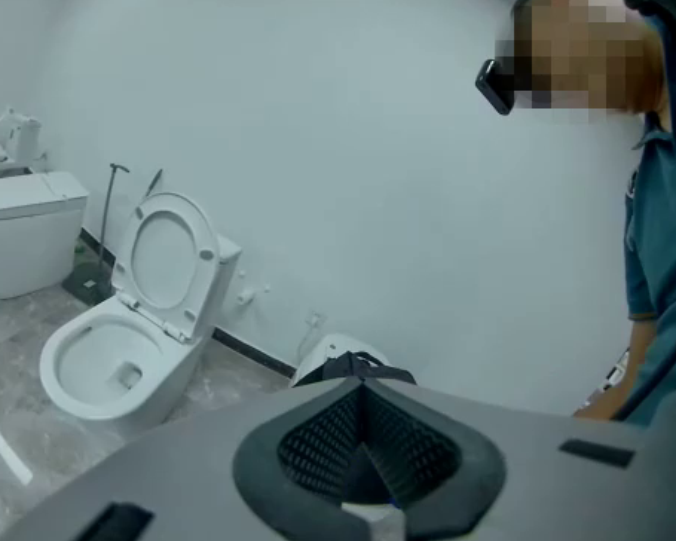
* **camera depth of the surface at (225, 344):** 122 cm
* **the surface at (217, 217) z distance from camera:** 102 cm
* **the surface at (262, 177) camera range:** 95 cm
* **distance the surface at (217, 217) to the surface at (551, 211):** 166 cm
